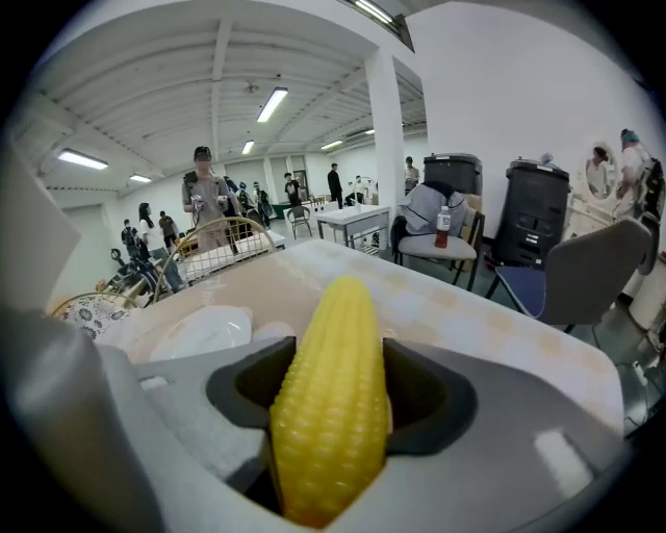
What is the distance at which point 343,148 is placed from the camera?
15.536ft

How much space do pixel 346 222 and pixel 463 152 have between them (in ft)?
5.967

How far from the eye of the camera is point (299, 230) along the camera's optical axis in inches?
151.91

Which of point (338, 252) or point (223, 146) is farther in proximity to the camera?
point (223, 146)

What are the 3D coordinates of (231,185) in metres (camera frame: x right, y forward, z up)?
(-1.671, 2.085, 1.193)

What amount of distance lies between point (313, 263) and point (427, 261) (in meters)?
1.520

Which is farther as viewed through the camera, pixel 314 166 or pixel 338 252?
pixel 314 166

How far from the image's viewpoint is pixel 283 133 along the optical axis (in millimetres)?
3392

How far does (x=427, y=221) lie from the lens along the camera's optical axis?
0.983 metres

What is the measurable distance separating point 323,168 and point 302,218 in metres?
2.567

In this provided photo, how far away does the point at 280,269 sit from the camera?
0.992ft

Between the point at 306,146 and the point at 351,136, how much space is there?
154.0cm

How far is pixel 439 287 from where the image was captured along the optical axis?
0.638 ft

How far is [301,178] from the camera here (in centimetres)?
499.8

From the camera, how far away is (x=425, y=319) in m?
0.157

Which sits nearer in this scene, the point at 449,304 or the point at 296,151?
the point at 449,304

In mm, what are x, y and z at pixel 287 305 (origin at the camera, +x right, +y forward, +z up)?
(-67, 207, -63)

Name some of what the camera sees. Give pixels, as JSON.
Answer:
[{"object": "corn cob", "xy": [338, 417]}, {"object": "plate", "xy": [209, 332]}]
